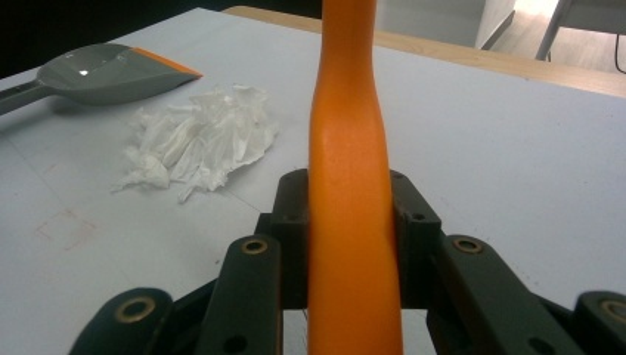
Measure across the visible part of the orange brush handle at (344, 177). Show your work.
True span ≈ 2.1 cm
Endpoints: (310, 177), (389, 177)
Span in the image = 389 − 310 = 79 px
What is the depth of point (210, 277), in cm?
20.6
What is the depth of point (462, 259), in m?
0.065
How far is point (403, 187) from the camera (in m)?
0.091
